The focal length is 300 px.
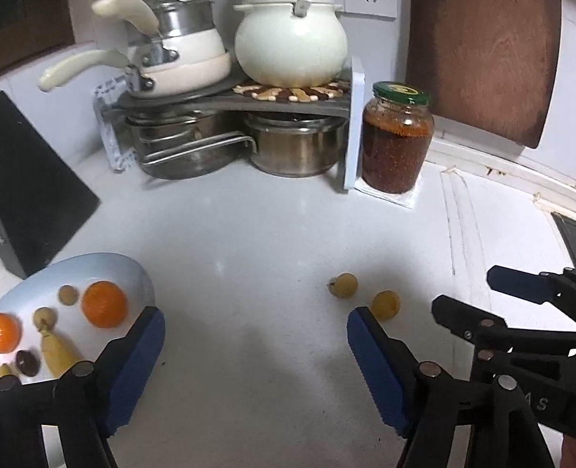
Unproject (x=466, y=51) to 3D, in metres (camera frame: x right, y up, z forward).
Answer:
(0.284, 0.275, 0.325)

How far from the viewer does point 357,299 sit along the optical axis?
278 mm

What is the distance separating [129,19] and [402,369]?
370 millimetres

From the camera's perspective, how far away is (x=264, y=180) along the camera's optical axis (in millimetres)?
431

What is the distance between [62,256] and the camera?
30.9cm

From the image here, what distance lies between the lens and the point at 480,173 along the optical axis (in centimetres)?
45.9

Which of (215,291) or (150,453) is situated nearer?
(150,453)

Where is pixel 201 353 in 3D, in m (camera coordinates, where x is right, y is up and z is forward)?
(-0.073, -0.104, 0.232)

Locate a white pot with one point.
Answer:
(290, 41)

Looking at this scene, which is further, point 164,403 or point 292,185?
point 292,185

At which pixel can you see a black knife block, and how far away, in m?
(14, 181), 0.222 m

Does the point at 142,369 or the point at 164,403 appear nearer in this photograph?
the point at 142,369

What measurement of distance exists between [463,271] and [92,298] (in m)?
0.39

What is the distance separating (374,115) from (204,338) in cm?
32.5

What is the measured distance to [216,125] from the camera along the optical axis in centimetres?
39.6

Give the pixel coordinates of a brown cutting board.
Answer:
(484, 27)

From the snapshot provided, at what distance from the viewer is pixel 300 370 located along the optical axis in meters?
0.23

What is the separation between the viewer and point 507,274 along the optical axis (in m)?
0.17

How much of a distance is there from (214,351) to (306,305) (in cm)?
9.5

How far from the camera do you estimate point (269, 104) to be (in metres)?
0.33

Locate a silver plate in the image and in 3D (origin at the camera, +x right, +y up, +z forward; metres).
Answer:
(101,267), at (-0.203, -0.037, 0.276)
